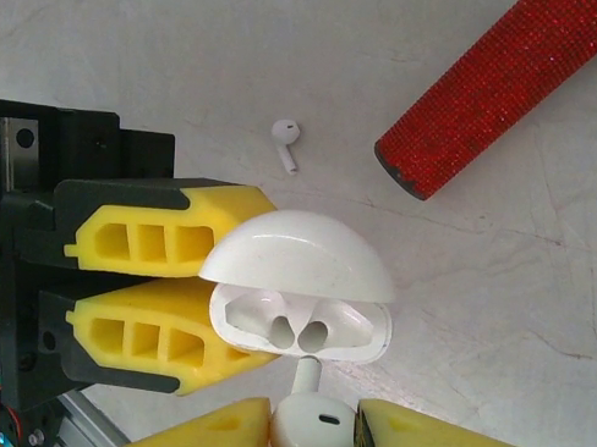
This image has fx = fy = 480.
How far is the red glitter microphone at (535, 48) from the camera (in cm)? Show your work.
Real size: about 3.7 cm
Edge pixels: (505, 14), (563, 81)
Apparent size = sqrt((563 - 505)^2 + (81 - 14)^2) = 89 px
Depth = focal length * real size / apparent size = 480 * 3.7 / 89 = 20.0 cm
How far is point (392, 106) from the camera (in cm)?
26.4
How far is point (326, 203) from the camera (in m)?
0.287
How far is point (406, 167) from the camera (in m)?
0.224
